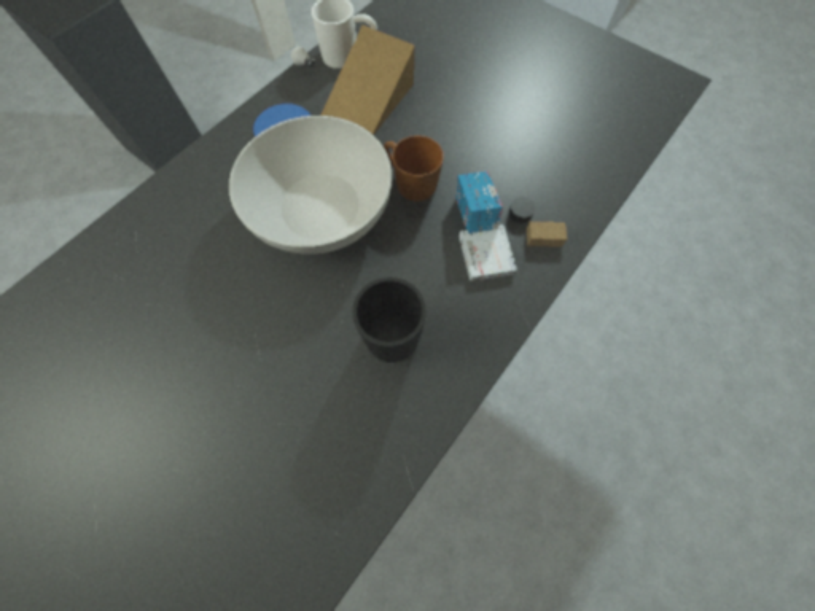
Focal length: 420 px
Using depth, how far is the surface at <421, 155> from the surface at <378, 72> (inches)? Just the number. 7.0
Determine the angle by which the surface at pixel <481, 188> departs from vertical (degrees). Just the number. 78
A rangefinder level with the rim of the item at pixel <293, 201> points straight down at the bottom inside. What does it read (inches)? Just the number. 2.7
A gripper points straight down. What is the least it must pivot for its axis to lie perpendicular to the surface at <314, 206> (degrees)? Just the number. 0
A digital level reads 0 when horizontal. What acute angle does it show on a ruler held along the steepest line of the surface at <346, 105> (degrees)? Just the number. 26
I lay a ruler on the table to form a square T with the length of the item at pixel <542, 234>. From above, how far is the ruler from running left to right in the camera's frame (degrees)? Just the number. 87
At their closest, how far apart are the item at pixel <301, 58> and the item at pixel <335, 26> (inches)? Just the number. 0.8
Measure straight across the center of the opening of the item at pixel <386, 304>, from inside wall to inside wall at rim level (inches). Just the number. 3.0
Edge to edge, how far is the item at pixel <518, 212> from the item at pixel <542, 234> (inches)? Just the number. 0.4
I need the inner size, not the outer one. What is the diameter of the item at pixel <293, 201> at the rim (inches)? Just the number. 8.8
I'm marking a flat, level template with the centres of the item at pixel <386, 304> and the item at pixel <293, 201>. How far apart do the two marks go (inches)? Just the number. 9.6
